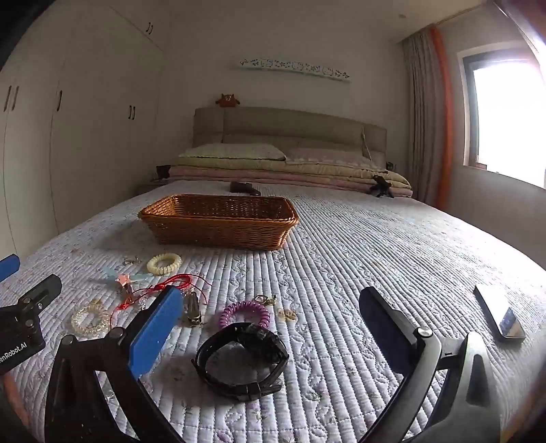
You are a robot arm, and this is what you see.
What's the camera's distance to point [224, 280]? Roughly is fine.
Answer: about 11 inches
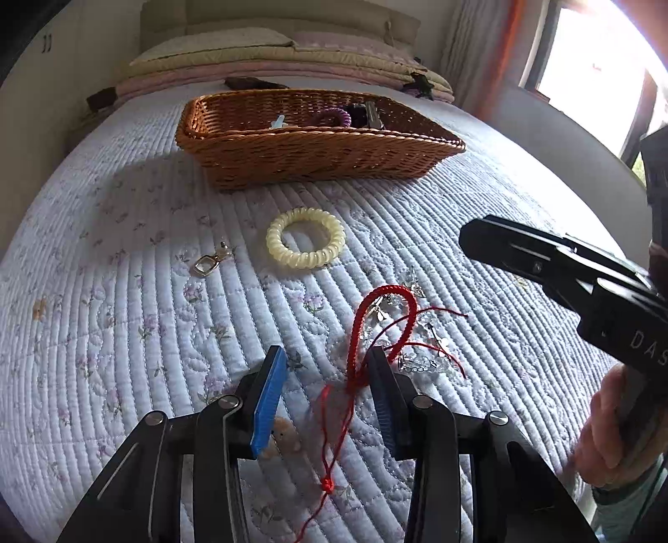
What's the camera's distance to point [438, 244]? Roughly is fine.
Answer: about 8 inches
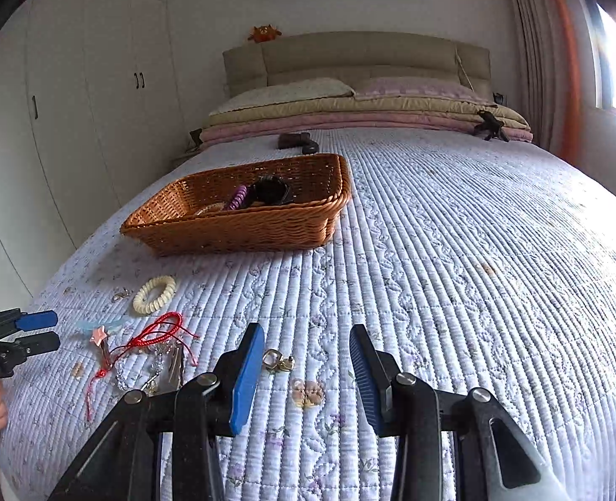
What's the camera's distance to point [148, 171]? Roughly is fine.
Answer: about 56 inches
